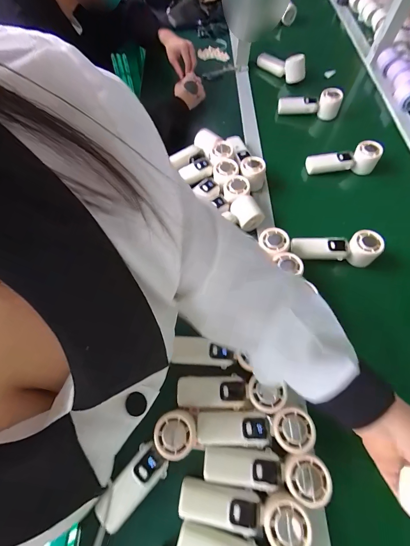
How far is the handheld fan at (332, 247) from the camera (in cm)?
52.7
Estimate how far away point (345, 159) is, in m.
0.615
